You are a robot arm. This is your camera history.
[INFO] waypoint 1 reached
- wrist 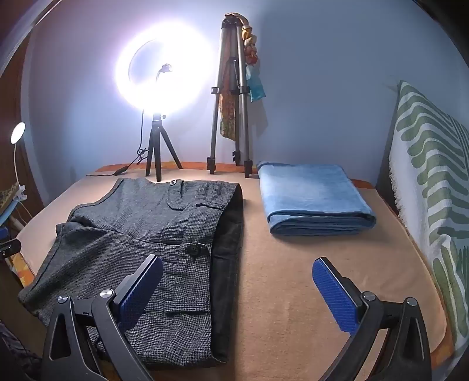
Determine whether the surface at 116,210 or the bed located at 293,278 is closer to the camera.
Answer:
bed located at 293,278
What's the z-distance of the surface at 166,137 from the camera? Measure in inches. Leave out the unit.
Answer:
19.6
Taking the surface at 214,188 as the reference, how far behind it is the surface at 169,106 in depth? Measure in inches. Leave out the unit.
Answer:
6.0
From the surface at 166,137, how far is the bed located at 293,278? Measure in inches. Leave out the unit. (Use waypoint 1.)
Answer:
19.7
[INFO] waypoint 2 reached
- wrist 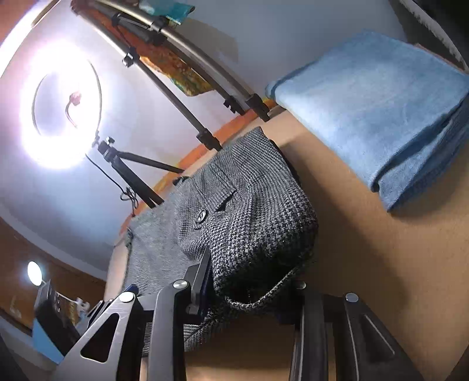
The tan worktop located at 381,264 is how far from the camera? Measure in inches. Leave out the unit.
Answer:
3.7
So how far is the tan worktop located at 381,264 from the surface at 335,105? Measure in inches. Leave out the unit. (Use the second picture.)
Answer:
5.9
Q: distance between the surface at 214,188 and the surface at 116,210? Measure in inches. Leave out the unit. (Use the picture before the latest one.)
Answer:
8.9
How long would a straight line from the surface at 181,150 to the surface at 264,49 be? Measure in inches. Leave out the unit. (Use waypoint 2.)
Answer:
12.4
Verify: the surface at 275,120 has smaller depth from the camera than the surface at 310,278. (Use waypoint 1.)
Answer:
Nope.
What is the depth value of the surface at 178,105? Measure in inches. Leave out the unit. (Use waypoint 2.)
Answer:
10.5
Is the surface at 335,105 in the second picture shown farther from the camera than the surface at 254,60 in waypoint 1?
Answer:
Nope.
